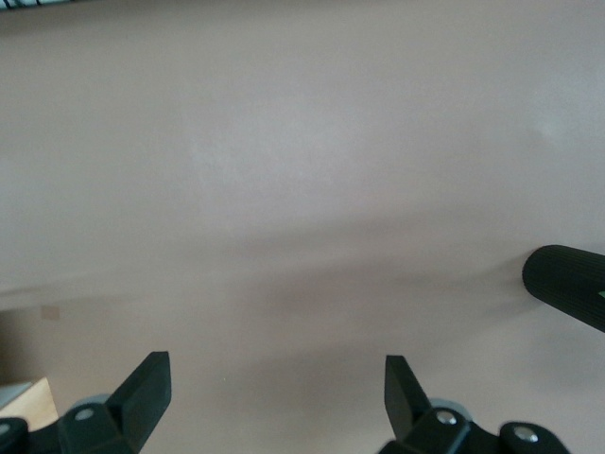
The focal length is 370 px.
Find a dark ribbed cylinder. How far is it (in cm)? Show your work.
Position in the image: (567, 285)
Edges: (558, 310), (587, 251)
Size in pixels = sqrt((587 - 558)**2 + (310 - 251)**2) = 66 px
True size ~ 9.3 cm
Distance = focal length * true size / size in pixels = 370 * 9.3 / 66 = 52.1 cm
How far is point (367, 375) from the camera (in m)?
0.61
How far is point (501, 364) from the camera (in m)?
0.62
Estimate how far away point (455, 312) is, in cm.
60.3
